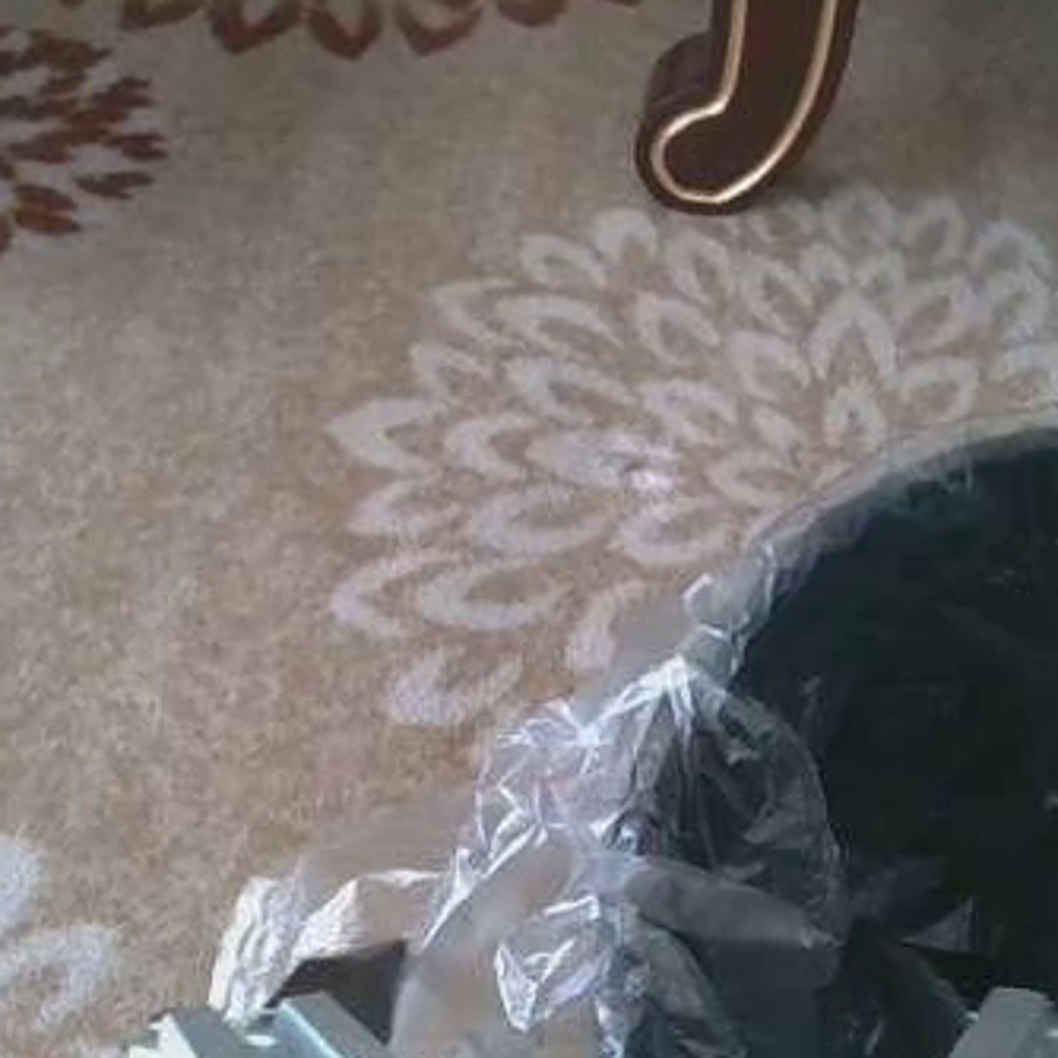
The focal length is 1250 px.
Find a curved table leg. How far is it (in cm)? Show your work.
Pixel: (761, 55)
Edges: (703, 35), (837, 84)
Apparent size = sqrt((837 - 703)^2 + (84 - 35)^2) = 143 px
True size ≈ 6.9 cm
Depth = focal length * true size / apparent size = 1250 * 6.9 / 143 = 60.3 cm
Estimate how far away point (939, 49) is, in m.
0.761
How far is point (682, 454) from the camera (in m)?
0.566
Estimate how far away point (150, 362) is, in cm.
58.0
